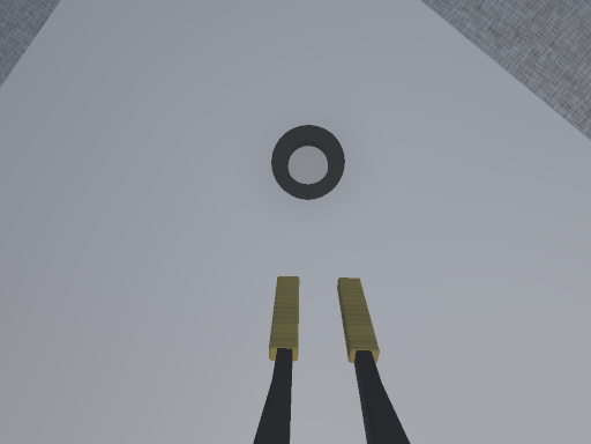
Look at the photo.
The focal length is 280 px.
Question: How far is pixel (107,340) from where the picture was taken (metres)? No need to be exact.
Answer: Approximately 0.24 m.

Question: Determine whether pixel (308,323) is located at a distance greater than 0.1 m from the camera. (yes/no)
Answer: Yes.

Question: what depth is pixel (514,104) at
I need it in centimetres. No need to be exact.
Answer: Approximately 22 cm.

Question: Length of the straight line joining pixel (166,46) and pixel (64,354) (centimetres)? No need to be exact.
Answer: Approximately 28 cm.

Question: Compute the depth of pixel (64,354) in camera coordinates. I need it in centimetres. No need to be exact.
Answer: Approximately 25 cm.

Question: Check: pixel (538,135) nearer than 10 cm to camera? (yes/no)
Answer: No.

